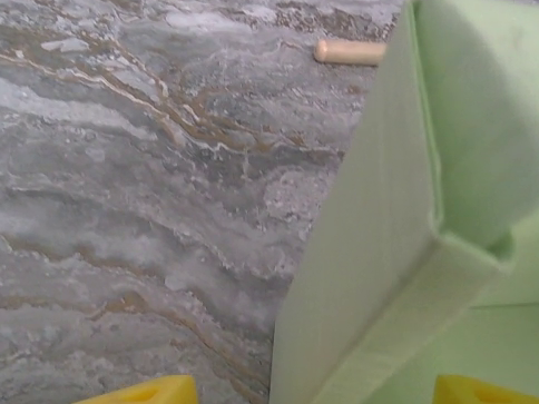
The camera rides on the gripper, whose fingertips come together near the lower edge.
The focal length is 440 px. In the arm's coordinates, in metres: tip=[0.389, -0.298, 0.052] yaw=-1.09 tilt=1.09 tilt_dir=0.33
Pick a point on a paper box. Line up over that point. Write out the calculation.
Paper box: at (392, 246)
Going straight down, the gripper lands at: (314, 399)
Error right in the image ≈ -0.003 m
Error up in the image ≈ 0.006 m
Image right, in the arm's axes = (cos(yaw), sin(yaw)) = (cos(-1.09), sin(-1.09)) = (0.462, -0.887)
Image up, in the arm's axes = (-sin(yaw), cos(yaw)) = (0.887, 0.462)
Move = error right × image right + error up × image up = -0.003 × (0.462, -0.887) + 0.006 × (0.887, 0.462) = (0.004, 0.005) m
Target = tip + move = (0.389, -0.298) + (0.004, 0.005) = (0.393, -0.293) m
Length of the move = √(0.004² + 0.005²) = 0.006 m
Lined up before moving (within 0.02 m)? 0.006 < 0.02, so yes
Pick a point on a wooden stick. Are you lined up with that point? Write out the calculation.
Wooden stick: at (350, 51)
Going straight down, the gripper lands at: (314, 399)
Error right in the image ≈ 0.023 m
Error up in the image ≈ 0.170 m
Image right, in the arm's axes = (cos(yaw), sin(yaw)) = (cos(-1.09), sin(-1.09)) = (0.462, -0.887)
Image up, in the arm's axes = (-sin(yaw), cos(yaw)) = (0.887, 0.462)
Move = error right × image right + error up × image up = 0.023 × (0.462, -0.887) + 0.170 × (0.887, 0.462) = (0.161, 0.058) m
Target = tip + move = (0.389, -0.298) + (0.161, 0.058) = (0.550, -0.240) m
Length of the move = √(0.161² + 0.058²) = 0.171 m
Lined up (within 0.02 m)? 0.171 ≥ 0.02, so no
